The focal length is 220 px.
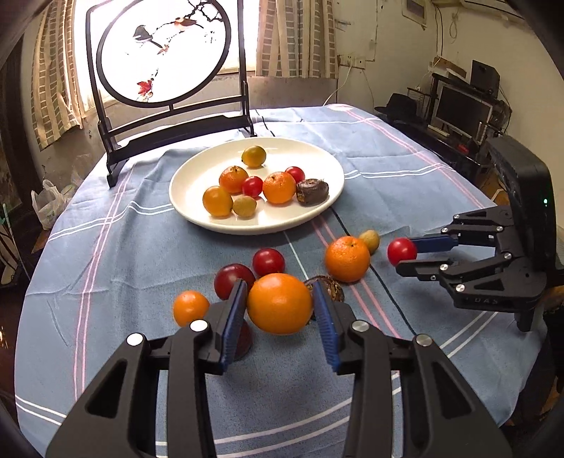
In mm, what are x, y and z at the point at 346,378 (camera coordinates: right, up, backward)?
(53, -116, -136)

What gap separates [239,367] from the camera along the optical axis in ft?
0.482

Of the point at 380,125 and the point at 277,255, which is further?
the point at 380,125

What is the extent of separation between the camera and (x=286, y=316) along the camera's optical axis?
0.106m

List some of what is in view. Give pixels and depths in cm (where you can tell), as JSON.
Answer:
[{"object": "dark fruit", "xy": [243, 340]}, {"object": "orange", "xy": [280, 302], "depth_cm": 10.8}]

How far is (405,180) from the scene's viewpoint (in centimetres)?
35.0

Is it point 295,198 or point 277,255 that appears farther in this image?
point 295,198

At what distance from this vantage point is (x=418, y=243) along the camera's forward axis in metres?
0.184

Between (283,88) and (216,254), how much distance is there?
113.2 cm

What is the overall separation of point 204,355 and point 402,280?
0.214 meters

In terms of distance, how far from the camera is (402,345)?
66 mm

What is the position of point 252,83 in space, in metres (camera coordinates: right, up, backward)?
(-0.138, 0.790, -0.956)

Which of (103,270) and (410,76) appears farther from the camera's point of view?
(410,76)

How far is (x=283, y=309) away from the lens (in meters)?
0.106

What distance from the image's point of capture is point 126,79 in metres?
0.281

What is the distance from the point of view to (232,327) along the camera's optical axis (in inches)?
3.16

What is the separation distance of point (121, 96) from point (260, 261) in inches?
17.99

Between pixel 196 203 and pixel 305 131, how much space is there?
36.0 centimetres
